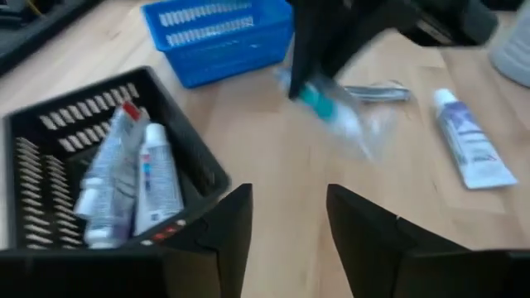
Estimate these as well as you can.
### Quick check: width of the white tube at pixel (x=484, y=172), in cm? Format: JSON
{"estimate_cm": 3.0}

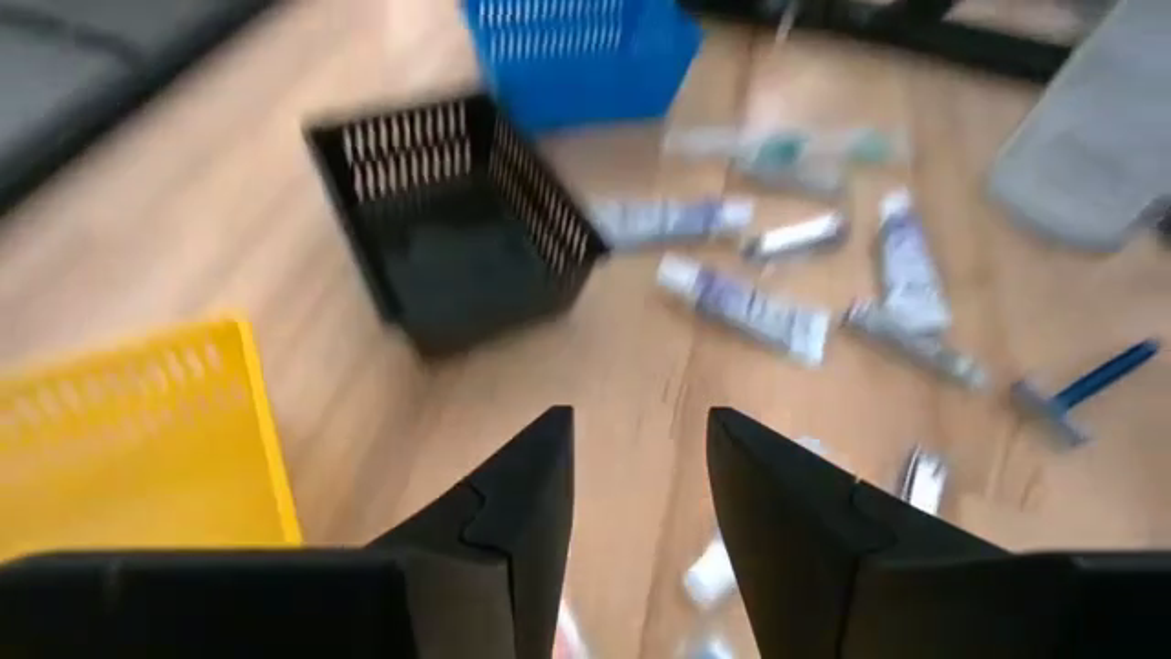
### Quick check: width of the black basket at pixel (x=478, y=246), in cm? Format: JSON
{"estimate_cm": 11.0}

